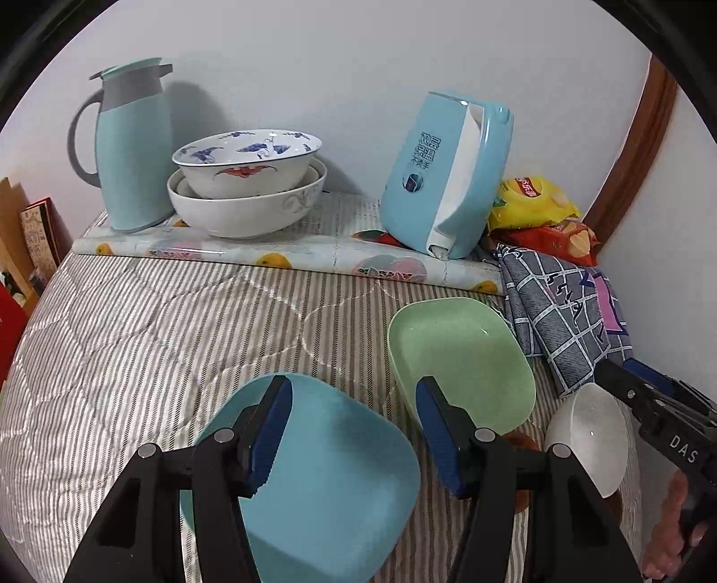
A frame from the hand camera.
Does the spot at pixel <422, 219> lie farther from the camera than the spot at pixel <353, 428>? Format: JSON

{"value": true}

depth from camera for the spot at pixel <417, 519>
Measure in centimetres. Round it. Format: JSON

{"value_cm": 16}

Between the spot at pixel <317, 536> and the spot at pixel <539, 112>, what's closest to the camera? Format: JSON

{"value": "spot at pixel <317, 536>"}

What is the depth value of the spot at pixel <204, 330>? Measure in centimetres. Round it. Format: JSON

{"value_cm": 23}

